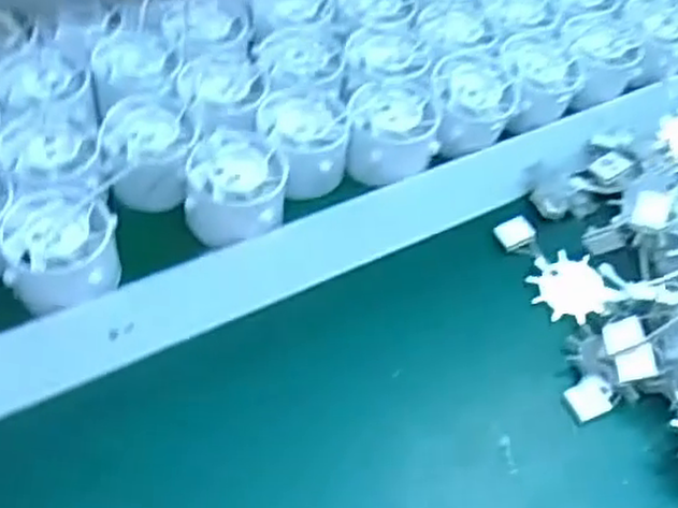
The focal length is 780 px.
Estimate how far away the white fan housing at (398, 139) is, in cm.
43.3
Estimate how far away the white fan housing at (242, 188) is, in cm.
39.4
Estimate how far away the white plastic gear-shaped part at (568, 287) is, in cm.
38.4
